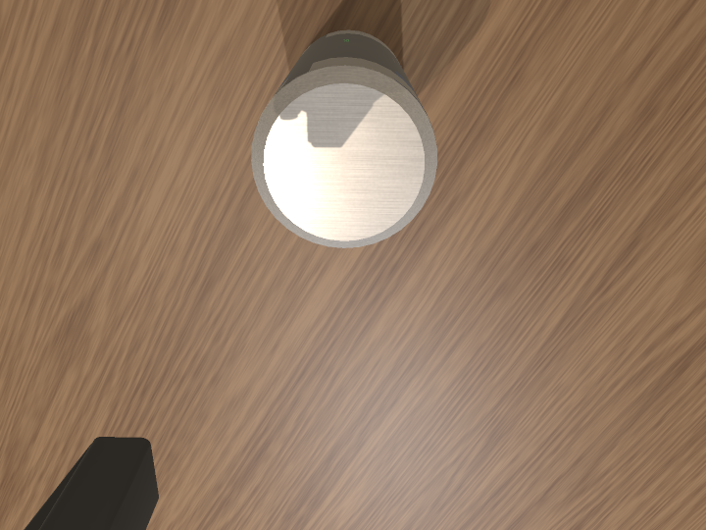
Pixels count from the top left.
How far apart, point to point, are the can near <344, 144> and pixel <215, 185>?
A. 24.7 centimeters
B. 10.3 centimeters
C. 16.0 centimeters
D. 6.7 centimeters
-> C. 16.0 centimeters
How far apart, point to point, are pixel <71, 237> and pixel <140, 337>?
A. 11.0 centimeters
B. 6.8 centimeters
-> B. 6.8 centimeters
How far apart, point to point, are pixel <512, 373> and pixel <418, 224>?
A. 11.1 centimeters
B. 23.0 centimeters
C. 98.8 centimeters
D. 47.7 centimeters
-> A. 11.1 centimeters
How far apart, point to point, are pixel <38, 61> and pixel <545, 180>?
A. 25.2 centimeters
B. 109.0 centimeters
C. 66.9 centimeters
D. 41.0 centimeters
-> A. 25.2 centimeters
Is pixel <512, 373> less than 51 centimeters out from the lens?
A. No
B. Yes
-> B. Yes
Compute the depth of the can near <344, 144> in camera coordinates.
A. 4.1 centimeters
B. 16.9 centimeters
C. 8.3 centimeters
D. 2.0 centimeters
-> B. 16.9 centimeters
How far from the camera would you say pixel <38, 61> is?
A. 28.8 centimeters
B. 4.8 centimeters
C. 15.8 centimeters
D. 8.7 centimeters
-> A. 28.8 centimeters
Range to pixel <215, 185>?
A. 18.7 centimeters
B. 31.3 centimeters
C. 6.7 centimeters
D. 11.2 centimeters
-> B. 31.3 centimeters
